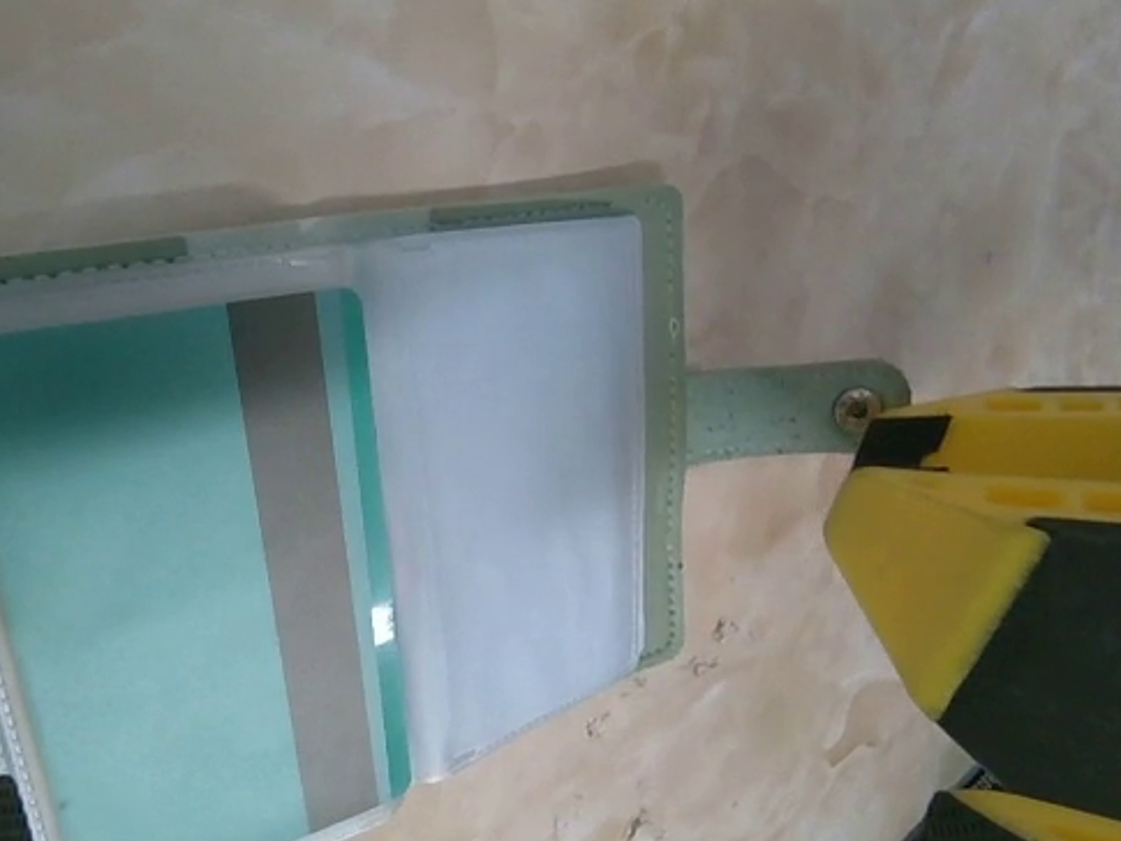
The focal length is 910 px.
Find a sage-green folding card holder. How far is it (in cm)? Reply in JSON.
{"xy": [405, 437], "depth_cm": 15.2}
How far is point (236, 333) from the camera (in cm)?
12.7
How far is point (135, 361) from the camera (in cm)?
11.9
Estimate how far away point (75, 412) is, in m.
0.116
